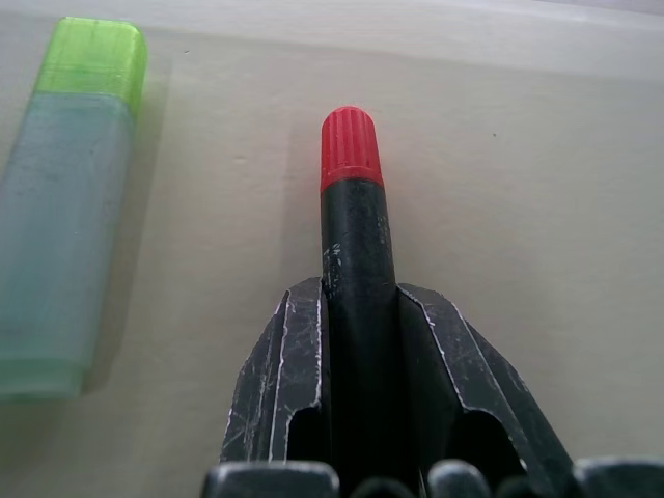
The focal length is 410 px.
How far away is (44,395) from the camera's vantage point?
0.256ft

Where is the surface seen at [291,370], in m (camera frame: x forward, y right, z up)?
(0.063, -0.006, -0.019)

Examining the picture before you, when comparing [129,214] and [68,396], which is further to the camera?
[129,214]

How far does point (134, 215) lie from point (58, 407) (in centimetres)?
4.9

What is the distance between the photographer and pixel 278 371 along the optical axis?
0.209 ft

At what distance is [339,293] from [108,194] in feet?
0.197

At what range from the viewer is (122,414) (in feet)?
0.274

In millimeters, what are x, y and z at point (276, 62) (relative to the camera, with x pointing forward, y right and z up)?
(147, -18, 67)

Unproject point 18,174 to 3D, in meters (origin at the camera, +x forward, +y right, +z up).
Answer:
(0.094, -0.072, 0.017)

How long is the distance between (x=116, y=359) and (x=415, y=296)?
0.066 metres

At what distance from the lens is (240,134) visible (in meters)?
0.129

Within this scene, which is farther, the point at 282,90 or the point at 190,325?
the point at 282,90

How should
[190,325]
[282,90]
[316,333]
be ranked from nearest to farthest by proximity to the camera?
[316,333] → [190,325] → [282,90]

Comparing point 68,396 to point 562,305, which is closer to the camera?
point 68,396

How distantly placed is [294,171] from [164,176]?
3.8 centimetres

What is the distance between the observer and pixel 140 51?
0.405 ft

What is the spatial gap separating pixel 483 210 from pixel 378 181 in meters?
0.043

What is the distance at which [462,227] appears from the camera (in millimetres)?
123

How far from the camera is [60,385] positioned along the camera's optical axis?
7.7 centimetres

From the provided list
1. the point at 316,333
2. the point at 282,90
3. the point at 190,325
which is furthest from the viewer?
the point at 282,90

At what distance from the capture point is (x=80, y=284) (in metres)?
0.085

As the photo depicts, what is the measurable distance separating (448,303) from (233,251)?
0.058 metres

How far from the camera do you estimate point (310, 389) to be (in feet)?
0.196
